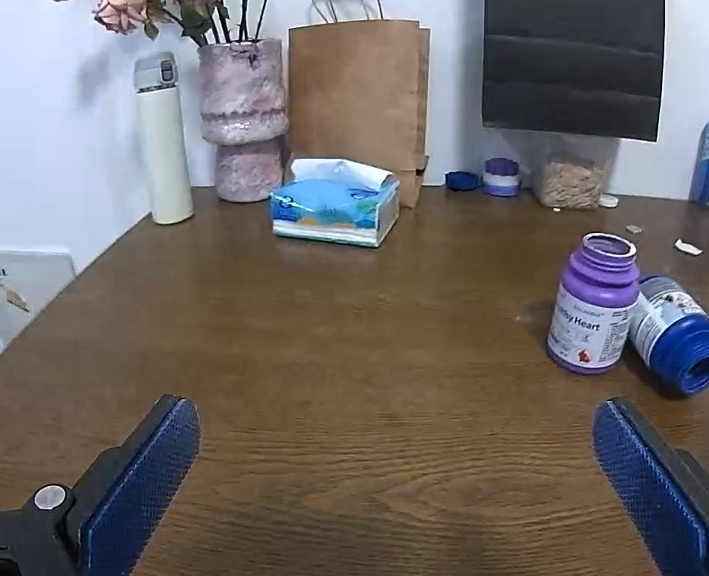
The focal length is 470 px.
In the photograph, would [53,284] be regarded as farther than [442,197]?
Yes

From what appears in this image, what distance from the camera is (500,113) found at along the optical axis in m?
0.560

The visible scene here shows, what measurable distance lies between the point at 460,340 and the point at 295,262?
21.1cm

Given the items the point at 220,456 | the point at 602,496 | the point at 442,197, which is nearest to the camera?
the point at 602,496

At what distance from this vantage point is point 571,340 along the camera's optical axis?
0.320m

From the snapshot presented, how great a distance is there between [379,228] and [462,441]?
0.295 metres

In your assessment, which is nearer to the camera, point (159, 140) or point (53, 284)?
point (159, 140)

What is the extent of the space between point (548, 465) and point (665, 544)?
0.701ft

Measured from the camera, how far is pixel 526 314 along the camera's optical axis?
0.404m

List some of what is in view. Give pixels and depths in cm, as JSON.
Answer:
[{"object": "blue bottle", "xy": [676, 331], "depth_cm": 27.8}, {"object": "brown table", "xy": [323, 357], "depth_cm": 36.4}, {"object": "tissue box", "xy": [335, 210], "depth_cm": 51.5}, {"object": "brown paper bag", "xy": [357, 100], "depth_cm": 61.5}, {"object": "purple bottle", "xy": [593, 313], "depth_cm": 29.8}, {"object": "white flask", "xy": [163, 139], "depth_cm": 56.2}]

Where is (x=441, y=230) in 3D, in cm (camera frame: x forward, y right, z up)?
(57.0, 10.8, 7.1)

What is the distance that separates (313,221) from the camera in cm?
53.2

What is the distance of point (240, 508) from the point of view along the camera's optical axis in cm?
24.4

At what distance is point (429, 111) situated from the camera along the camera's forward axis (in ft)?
2.228

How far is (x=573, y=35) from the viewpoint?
48.4 cm

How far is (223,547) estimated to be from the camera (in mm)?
220

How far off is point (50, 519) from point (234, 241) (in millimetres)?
515

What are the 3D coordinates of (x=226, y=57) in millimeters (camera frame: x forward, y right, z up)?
(557, -177, 306)
